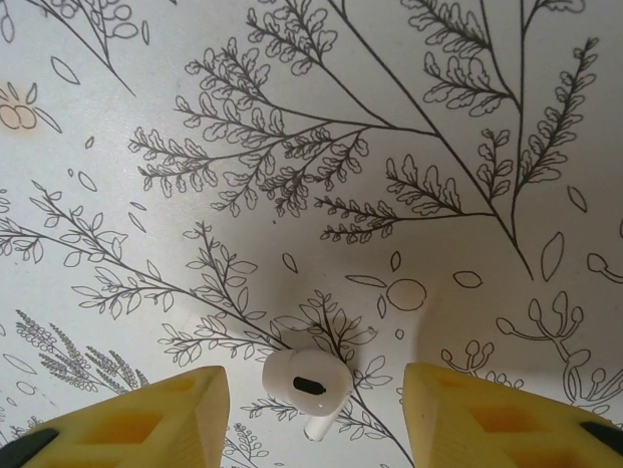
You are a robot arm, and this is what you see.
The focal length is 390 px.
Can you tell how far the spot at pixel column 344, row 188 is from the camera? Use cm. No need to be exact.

8

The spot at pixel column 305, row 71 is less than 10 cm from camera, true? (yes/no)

Yes.

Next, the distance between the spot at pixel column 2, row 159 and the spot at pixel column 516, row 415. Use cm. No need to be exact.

12

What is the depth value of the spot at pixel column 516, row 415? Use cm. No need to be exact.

7

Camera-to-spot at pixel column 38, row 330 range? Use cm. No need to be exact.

12

